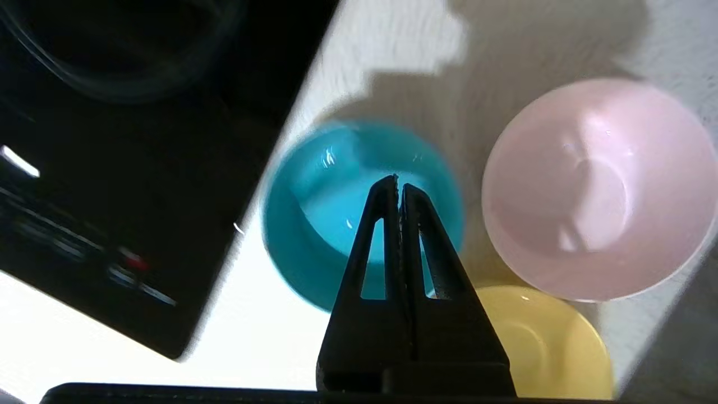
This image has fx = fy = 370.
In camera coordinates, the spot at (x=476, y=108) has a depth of 249 mm.
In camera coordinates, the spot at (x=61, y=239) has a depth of 259 mm.
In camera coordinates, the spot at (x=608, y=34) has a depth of 242 mm.
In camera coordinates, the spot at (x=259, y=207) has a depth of 253 mm.
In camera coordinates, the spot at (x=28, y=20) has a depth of 247 mm.
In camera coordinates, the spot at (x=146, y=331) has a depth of 261 mm.
